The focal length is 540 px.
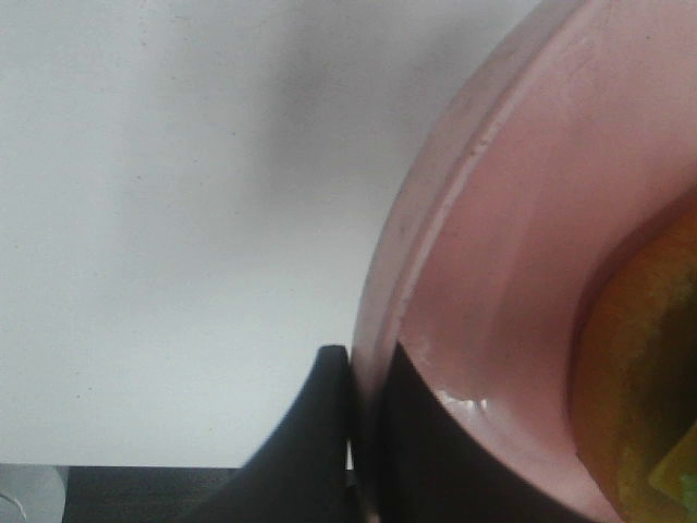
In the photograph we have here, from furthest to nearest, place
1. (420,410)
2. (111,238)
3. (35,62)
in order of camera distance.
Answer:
(111,238)
(35,62)
(420,410)

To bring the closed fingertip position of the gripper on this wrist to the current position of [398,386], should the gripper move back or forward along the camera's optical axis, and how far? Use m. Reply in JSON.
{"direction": "back", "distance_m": 0.027}

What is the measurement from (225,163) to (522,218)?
118 mm

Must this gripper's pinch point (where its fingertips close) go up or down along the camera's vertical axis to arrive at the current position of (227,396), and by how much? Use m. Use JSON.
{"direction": "down", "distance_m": 0.035}

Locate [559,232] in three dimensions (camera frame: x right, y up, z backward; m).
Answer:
(0.049, 0.002, -0.128)

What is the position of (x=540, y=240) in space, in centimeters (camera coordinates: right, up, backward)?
(4.4, 0.0, -12.7)

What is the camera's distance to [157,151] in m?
0.191

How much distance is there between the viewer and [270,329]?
0.232m

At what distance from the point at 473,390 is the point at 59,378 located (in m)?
0.157

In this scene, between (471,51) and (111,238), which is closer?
(111,238)

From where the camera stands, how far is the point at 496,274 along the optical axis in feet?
0.415

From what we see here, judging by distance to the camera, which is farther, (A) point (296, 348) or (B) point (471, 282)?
(A) point (296, 348)

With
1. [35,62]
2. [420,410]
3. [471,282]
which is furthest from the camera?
[35,62]

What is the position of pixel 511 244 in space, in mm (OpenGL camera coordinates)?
(37, -1, -125)

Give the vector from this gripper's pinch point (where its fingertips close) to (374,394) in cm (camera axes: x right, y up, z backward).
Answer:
(0.4, 0.5, 2.7)

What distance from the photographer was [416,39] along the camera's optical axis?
216 millimetres

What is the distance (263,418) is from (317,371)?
15.8 centimetres

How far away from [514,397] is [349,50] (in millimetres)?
137

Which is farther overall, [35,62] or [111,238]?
[111,238]

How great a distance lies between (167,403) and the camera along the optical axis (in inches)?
8.86

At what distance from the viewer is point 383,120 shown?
22.1 centimetres

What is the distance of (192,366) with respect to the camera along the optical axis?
22.4 cm

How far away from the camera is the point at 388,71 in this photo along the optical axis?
0.706ft

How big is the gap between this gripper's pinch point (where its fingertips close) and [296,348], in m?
0.123

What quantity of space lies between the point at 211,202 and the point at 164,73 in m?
0.047

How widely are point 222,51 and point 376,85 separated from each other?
60 mm

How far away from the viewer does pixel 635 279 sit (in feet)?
0.445
